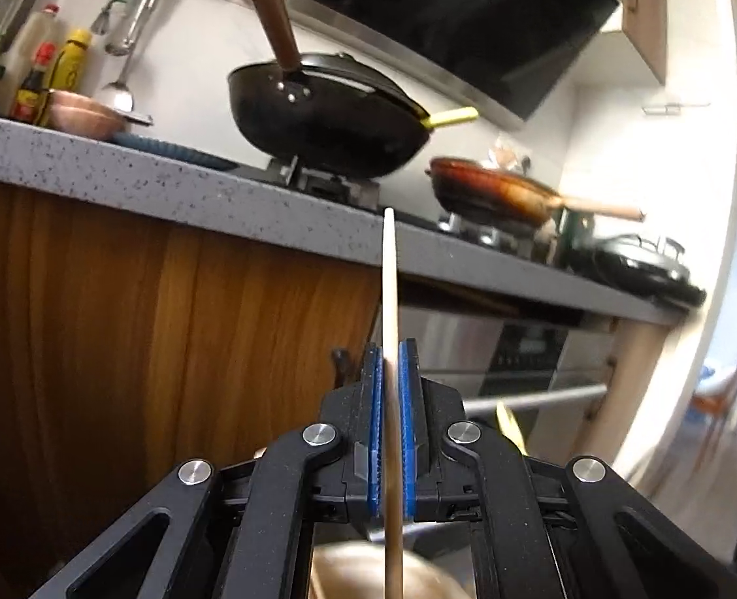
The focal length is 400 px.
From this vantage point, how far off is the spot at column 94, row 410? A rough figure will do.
Roughly 12 inches from the viewpoint.
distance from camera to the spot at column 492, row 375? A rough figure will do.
The spot at column 492, row 375 sits about 22 inches away.
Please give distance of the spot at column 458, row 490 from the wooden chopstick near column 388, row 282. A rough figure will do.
Looks like 4 inches.
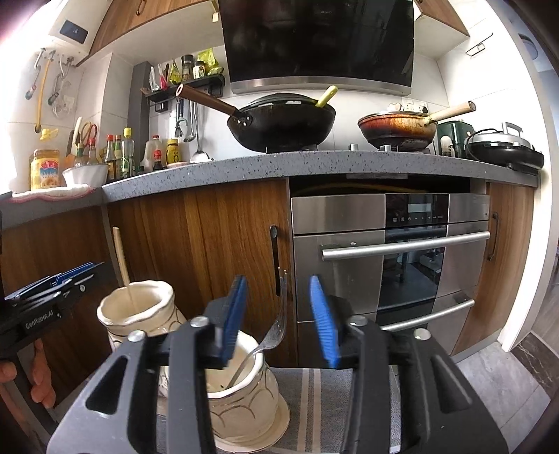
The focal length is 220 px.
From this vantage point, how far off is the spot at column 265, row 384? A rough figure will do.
Roughly 5 inches from the viewpoint.
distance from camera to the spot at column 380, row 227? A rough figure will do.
The spot at column 380, row 227 sits about 16 inches away.
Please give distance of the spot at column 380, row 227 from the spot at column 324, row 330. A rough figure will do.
Looks like 15 inches.
